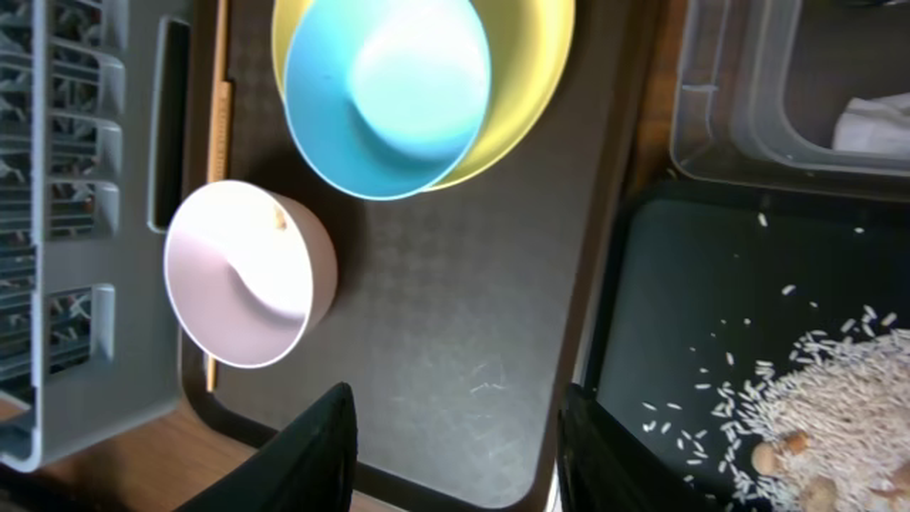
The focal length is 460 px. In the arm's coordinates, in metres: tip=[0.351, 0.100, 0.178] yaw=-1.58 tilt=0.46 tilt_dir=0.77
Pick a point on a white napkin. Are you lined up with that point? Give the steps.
White napkin: at (873, 123)
Spot straight below the gripper: (555, 281)
Offset right in the image ≈ 0.133 m
Offset up in the image ≈ 0.080 m
Image right, in the arm's axes = (cos(yaw), sin(yaw)) = (cos(-1.58), sin(-1.58)) = (-0.009, -1.000)
Image up, in the arm's axes = (-sin(yaw), cos(yaw)) = (1.000, -0.009)
Move = offset right * image right + offset up * image up = 0.133 * (-0.009, -1.000) + 0.080 * (1.000, -0.009) = (0.079, -0.134) m
Target = tip + move = (0.351, 0.100) + (0.079, -0.134) = (0.430, -0.034) m
Length of the move = sqrt(0.079^2 + (-0.134)^2) = 0.156 m
Lined up (within 0.02 m)? 0.156 >= 0.02, so no
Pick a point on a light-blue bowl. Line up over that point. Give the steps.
Light-blue bowl: at (387, 66)
Spot straight below the gripper: (555, 281)
Offset right in the image ≈ -0.103 m
Offset up in the image ≈ 0.128 m
Image right, in the arm's axes = (cos(yaw), sin(yaw)) = (cos(-1.58), sin(-1.58)) = (-0.009, -1.000)
Image up, in the arm's axes = (-sin(yaw), cos(yaw)) = (1.000, -0.009)
Move = offset right * image right + offset up * image up = -0.103 * (-0.009, -1.000) + 0.128 * (1.000, -0.009) = (0.129, 0.102) m
Target = tip + move = (0.351, 0.100) + (0.129, 0.102) = (0.480, 0.202) m
Length of the move = sqrt(0.129^2 + 0.102^2) = 0.164 m
Lined up before the move (within 0.02 m)? 0.164 >= 0.02, so no
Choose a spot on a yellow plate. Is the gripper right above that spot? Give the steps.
Yellow plate: at (529, 26)
Spot straight below the gripper: (555, 281)
Offset right in the image ≈ -0.016 m
Offset up in the image ≈ 0.141 m
Image right, in the arm's axes = (cos(yaw), sin(yaw)) = (cos(-1.58), sin(-1.58)) = (-0.009, -1.000)
Image up, in the arm's axes = (-sin(yaw), cos(yaw)) = (1.000, -0.009)
Move = offset right * image right + offset up * image up = -0.016 * (-0.009, -1.000) + 0.141 * (1.000, -0.009) = (0.141, 0.015) m
Target = tip + move = (0.351, 0.100) + (0.141, 0.015) = (0.492, 0.115) m
Length of the move = sqrt(0.141^2 + 0.015^2) = 0.142 m
Lined up (within 0.02 m)? 0.142 >= 0.02, so no
